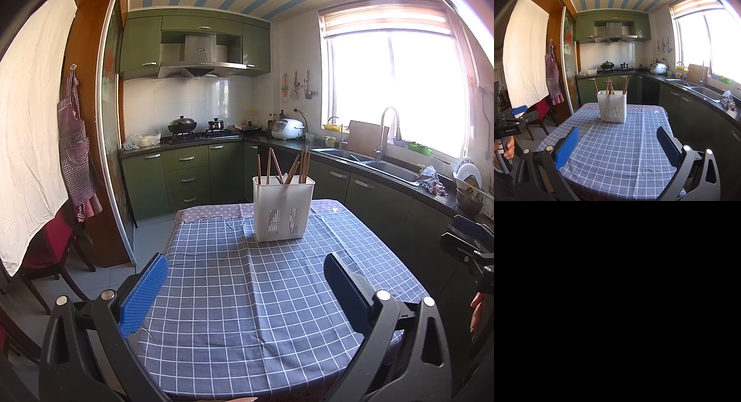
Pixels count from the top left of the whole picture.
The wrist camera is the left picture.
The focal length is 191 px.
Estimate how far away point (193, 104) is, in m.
2.041
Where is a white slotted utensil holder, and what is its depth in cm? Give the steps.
Location: (282, 212)
Edges: (253, 209), (310, 207)
Apparent span = sqrt((310 - 253)**2 + (209 - 207)**2) = 57 px
True span ~ 14.0 cm
Distance from the camera = focal length * true span / apparent span = 191 * 14.0 / 57 = 46.9 cm
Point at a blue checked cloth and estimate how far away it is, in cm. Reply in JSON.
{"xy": [262, 296], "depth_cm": 32.7}
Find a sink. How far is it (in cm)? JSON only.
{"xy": [379, 163], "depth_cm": 107.9}
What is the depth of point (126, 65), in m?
1.205
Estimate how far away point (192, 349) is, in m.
0.222
